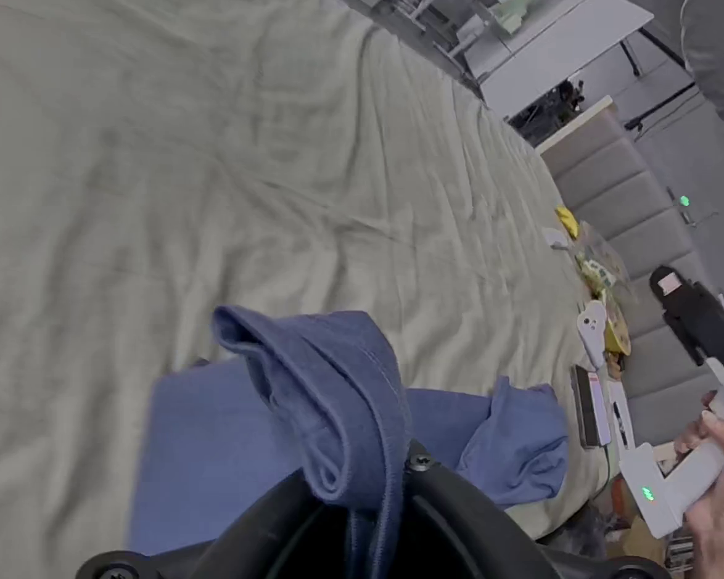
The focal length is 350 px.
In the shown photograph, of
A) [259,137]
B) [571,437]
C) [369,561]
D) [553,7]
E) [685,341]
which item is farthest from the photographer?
[553,7]

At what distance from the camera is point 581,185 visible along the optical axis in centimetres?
103.1

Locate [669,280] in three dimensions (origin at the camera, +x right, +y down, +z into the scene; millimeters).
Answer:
(297, -8, 254)

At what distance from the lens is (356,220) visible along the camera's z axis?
1.203ft

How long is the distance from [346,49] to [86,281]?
605 millimetres

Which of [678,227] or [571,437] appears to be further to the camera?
[678,227]

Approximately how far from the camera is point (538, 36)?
99.46 inches

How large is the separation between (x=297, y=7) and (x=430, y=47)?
10.785ft

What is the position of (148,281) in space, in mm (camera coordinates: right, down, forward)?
(-144, -5, 211)

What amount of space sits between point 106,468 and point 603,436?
792mm

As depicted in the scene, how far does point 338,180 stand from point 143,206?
0.695ft

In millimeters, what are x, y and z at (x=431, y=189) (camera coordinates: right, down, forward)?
(103, -150, 505)

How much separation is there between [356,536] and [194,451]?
153mm

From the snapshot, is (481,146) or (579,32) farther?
(579,32)

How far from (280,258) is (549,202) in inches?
37.99

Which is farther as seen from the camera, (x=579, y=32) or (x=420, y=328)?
(x=579, y=32)

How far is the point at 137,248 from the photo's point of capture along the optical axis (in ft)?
0.700

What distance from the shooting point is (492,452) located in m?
0.310

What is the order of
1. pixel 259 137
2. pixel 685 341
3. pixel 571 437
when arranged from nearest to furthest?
pixel 685 341 < pixel 259 137 < pixel 571 437

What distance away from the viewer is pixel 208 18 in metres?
0.363

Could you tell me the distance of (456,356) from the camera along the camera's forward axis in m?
0.379

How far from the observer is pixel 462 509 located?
6.6cm

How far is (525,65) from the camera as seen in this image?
257.2cm
